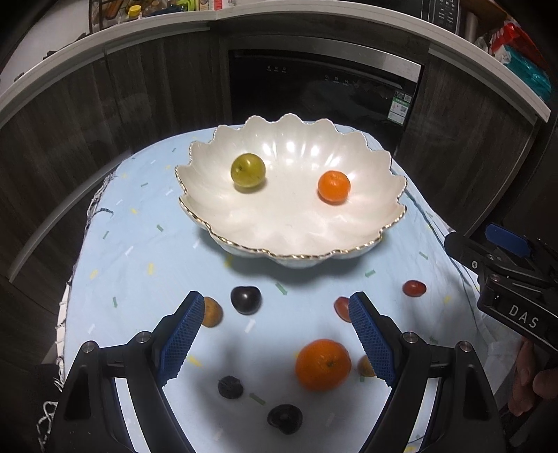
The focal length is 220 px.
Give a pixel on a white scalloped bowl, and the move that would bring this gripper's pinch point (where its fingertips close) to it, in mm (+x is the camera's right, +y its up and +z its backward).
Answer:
(243, 223), offset (-38, 51, -126)

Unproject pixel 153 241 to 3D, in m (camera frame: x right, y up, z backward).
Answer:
(-0.155, -0.006, -0.241)

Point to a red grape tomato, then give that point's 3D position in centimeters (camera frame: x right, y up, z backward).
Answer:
(414, 288), at (15.6, -5.8, -19.8)

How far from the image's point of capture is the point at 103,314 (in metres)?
0.174

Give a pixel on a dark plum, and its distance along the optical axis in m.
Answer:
(246, 299), 0.185 m

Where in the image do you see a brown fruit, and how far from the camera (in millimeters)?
[212,316], 176 millimeters

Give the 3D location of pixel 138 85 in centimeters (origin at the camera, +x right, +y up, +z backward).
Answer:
(-37.8, 42.0, -38.7)

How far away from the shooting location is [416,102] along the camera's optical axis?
34.3 centimetres

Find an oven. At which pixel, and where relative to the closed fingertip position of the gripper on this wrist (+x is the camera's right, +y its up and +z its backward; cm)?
(324, 87), offset (13.1, 43.6, -33.1)

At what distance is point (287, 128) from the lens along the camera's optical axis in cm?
33.1

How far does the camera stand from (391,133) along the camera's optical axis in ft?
1.459

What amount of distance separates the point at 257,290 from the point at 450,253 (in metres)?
0.170

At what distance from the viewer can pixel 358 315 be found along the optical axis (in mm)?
96

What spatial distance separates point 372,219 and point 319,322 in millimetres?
136

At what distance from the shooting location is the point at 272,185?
30.0 cm

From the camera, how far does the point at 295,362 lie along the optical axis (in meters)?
0.167

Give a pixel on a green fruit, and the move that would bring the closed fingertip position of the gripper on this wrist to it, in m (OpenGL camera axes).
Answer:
(247, 171), offset (-0.035, 0.117, -0.129)

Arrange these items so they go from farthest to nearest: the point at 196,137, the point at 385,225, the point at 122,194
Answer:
1. the point at 196,137
2. the point at 122,194
3. the point at 385,225

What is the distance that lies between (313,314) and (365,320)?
4.55 inches

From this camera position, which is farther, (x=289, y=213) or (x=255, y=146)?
(x=255, y=146)

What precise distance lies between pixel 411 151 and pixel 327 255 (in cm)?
47.1

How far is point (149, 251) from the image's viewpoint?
0.761 feet

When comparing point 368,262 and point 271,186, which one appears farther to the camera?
point 271,186
